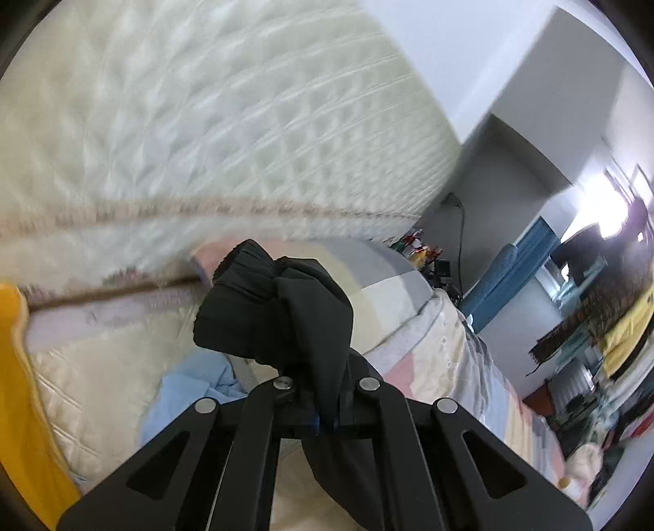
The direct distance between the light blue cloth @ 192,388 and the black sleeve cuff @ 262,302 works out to 23.4 centimeters.
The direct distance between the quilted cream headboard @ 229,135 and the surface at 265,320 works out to 24.5 centimeters.
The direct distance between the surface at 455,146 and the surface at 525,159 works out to 52.9 centimeters.
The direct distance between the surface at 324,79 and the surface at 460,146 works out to 67.2 centimeters.
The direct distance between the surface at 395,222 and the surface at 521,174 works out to 84.8 centimeters.
